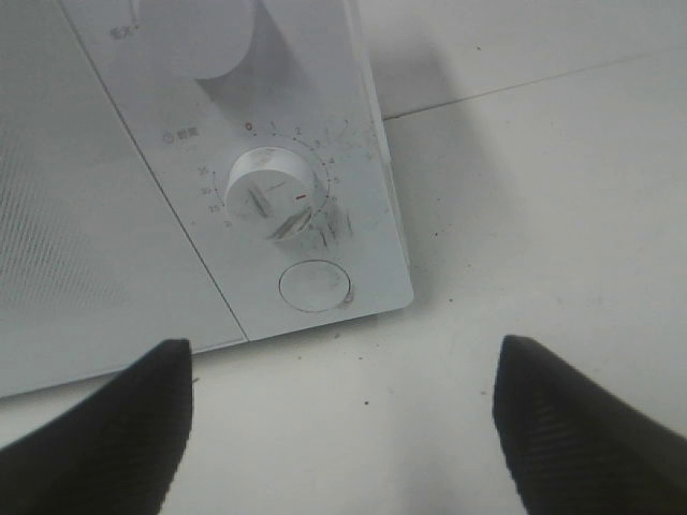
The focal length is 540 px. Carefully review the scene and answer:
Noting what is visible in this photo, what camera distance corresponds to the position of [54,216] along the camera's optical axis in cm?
24.1

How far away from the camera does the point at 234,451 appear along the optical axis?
0.839ft

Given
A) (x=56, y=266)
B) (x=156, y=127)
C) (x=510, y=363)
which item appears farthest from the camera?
(x=56, y=266)

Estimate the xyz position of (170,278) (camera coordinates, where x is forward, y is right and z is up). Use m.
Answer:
(0.264, -0.085, -0.021)

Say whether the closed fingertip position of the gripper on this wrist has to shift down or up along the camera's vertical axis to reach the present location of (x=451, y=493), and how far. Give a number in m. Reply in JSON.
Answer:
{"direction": "down", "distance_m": 0.070}

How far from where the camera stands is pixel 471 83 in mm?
509

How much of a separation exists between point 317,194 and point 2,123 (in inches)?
5.02

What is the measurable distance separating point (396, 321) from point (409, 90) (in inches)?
12.01

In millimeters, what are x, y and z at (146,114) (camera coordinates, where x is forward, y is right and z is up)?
(211, -77, 48)

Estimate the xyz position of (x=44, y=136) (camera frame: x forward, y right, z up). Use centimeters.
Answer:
(21.7, -12.0, 4.0)

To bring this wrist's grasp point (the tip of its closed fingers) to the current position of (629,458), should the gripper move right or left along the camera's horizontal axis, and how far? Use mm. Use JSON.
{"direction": "right", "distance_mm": 38}

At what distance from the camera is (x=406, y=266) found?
26.5 cm

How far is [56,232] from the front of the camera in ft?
0.81

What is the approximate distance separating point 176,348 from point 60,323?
0.21m

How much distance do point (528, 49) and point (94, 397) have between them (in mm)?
541

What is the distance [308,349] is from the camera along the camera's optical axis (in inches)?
11.63

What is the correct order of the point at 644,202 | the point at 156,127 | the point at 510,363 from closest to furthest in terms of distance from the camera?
1. the point at 510,363
2. the point at 156,127
3. the point at 644,202

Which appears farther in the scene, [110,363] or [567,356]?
[110,363]

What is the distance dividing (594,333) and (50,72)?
0.26m

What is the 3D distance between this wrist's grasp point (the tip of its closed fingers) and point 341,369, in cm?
16.2

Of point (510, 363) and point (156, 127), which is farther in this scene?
point (156, 127)

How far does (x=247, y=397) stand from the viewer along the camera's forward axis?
0.915ft

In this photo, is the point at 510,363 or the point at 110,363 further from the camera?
the point at 110,363

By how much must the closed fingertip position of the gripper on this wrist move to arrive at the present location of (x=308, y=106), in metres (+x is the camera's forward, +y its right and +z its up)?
(0.089, -0.014, 0.082)

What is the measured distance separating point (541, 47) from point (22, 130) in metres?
0.47

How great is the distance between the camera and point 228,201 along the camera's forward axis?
21.8 cm

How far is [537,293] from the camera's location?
285 mm
